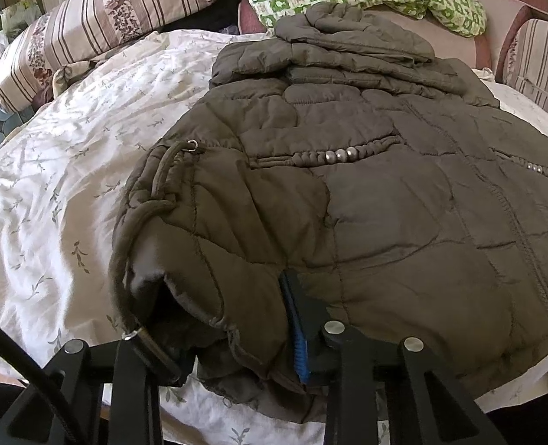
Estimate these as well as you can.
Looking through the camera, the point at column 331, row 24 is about 33.1 cm away.
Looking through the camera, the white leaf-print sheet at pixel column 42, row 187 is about 20.5 cm away.
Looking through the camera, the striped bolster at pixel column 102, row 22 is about 44.0 cm away.
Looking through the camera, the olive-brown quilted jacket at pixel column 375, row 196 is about 16.2 cm away.
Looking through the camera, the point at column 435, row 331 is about 10.1 cm away.
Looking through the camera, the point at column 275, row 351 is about 8.5 cm away.
